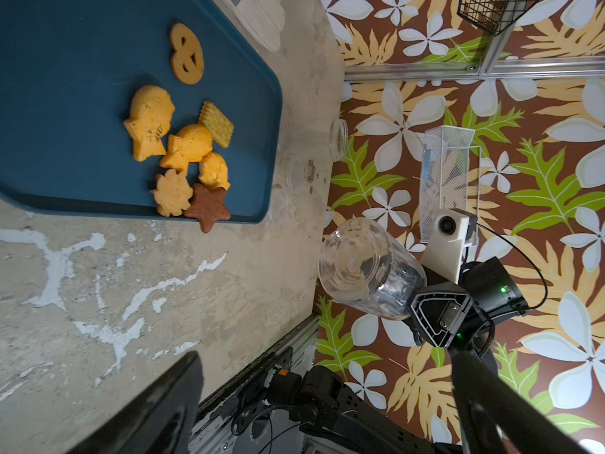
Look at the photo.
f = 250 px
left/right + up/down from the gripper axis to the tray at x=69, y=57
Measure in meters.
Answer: To line the gripper up with the tray at x=69, y=57 in its own frame, it should move 0.181 m to the left and 0.106 m up.
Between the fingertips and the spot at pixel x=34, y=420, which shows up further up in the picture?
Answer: In the picture, the fingertips appear further up.
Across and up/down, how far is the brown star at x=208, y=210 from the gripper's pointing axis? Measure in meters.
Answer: It's 0.135 m to the left and 0.028 m down in the gripper's frame.
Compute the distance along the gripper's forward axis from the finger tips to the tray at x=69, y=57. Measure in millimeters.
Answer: Approx. 145 mm.
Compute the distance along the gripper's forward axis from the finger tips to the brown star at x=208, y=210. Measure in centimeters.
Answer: 19.9 cm or so.
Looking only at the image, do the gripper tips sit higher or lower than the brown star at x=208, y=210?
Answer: The gripper tips are lower in the image.
